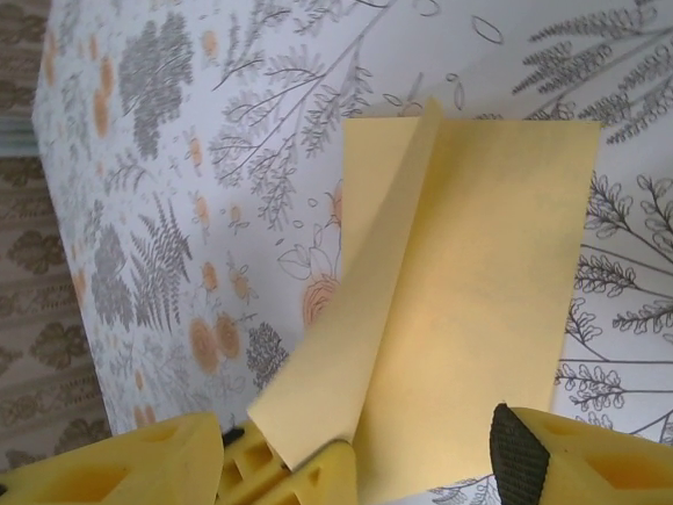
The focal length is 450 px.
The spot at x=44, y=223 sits 690 millimeters from the camera.
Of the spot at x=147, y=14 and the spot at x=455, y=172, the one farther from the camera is the spot at x=147, y=14.
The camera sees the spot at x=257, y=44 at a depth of 215 millimeters.
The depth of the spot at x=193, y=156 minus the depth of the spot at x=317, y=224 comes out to 82 millimeters.
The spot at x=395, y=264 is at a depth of 143 millimeters.
